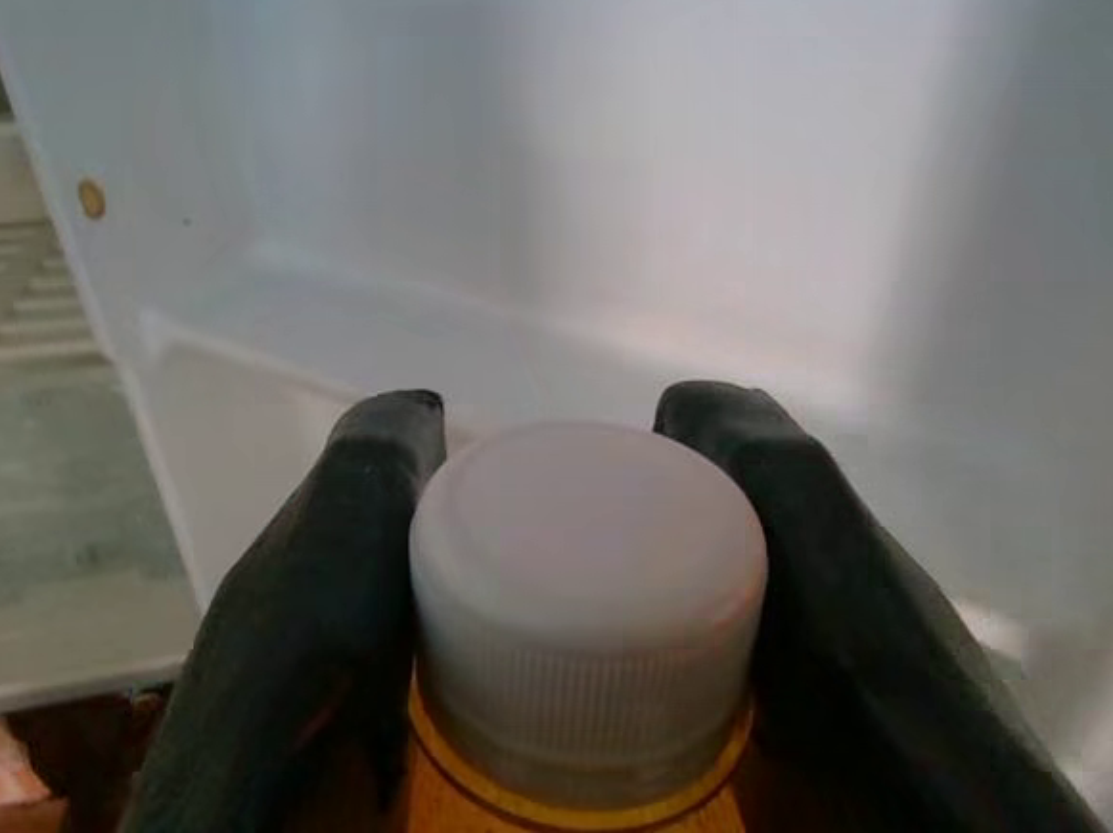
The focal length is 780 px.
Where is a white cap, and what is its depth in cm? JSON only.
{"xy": [590, 565], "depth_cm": 5.9}
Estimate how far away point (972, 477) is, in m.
0.198
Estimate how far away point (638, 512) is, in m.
0.063
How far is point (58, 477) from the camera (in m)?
0.612
